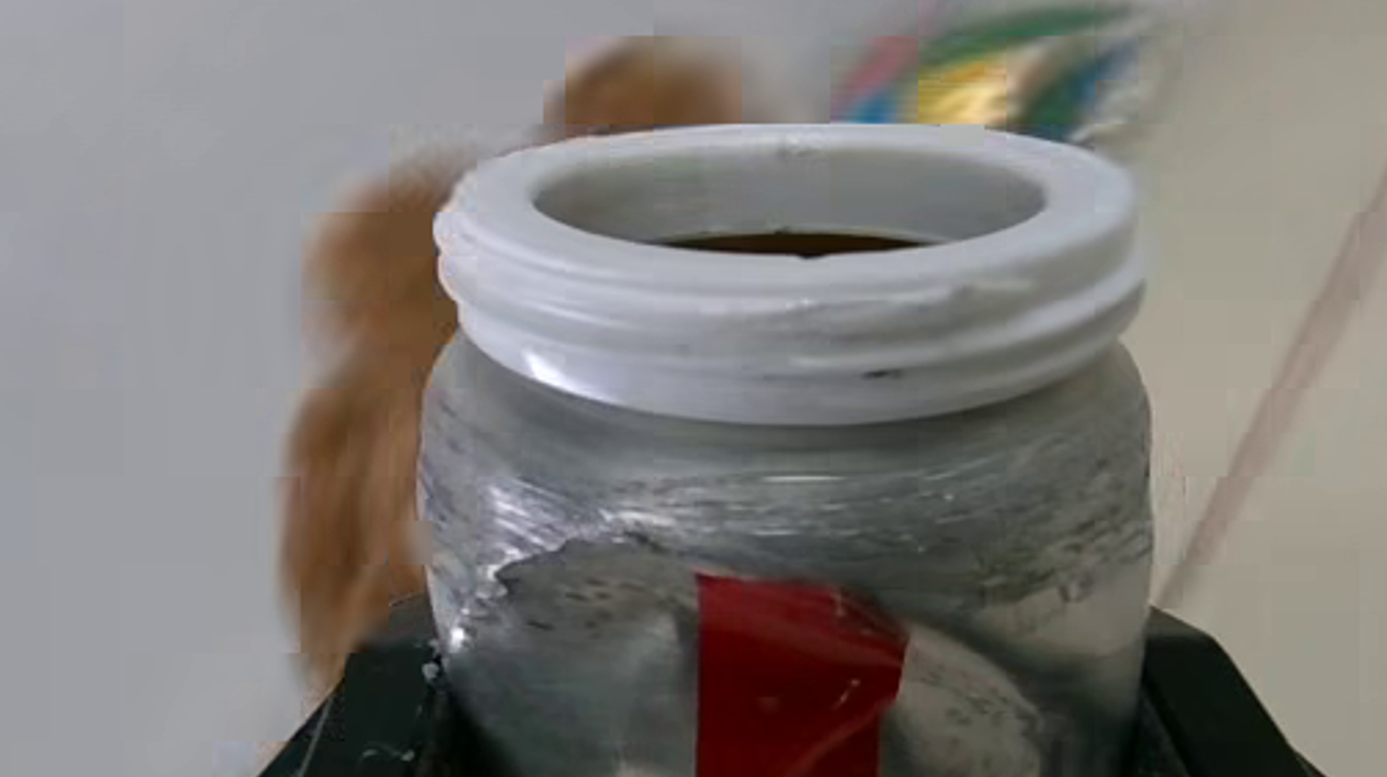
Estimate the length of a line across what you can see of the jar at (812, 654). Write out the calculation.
Physical span ≈ 4.4 cm
Endpoints: (448, 654), (1140, 654)
Span in pixels = 1140 − 448 = 692 px
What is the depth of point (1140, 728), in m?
0.07
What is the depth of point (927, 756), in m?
0.06
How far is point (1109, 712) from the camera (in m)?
0.07
